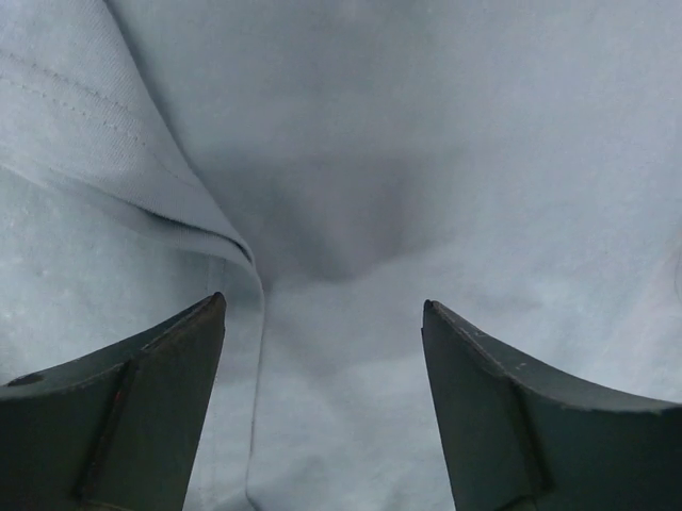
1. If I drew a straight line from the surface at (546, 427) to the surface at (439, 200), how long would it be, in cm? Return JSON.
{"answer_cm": 13.3}
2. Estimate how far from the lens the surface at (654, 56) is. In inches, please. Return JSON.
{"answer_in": 7.5}
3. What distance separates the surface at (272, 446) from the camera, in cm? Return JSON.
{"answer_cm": 21.0}
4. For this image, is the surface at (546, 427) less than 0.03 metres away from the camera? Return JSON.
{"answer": false}
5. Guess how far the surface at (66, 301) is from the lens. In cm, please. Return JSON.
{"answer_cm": 14.9}
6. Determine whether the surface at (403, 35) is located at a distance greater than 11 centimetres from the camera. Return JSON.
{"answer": true}
